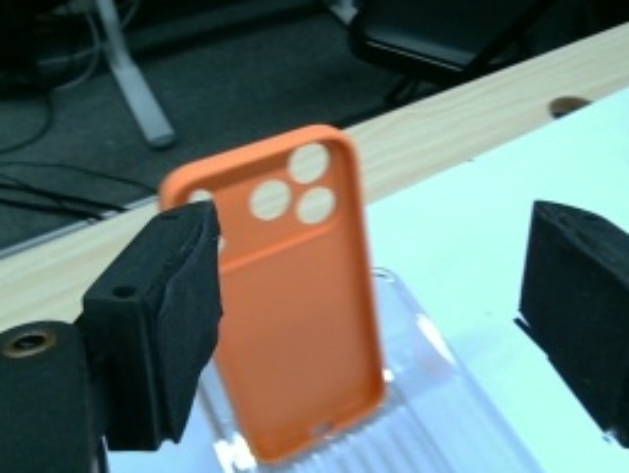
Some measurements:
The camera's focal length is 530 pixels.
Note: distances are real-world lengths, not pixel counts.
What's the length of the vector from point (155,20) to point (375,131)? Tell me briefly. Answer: Point (155,20) and point (375,131) are 158.3 cm apart.
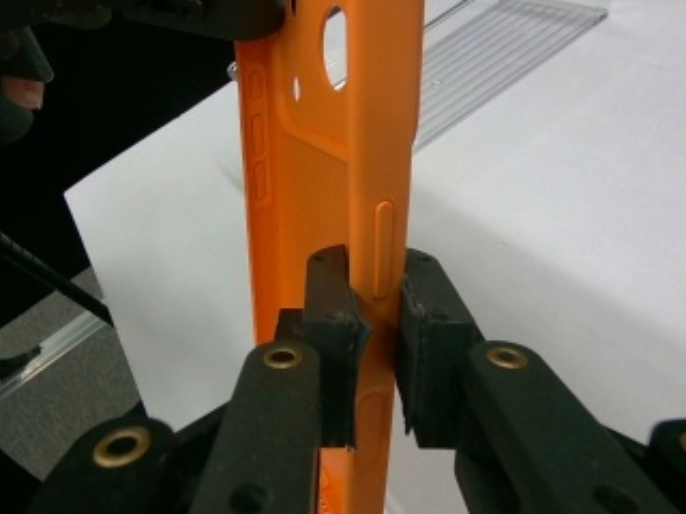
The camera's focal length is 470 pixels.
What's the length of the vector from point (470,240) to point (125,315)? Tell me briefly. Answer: Point (470,240) and point (125,315) are 21.8 cm apart.
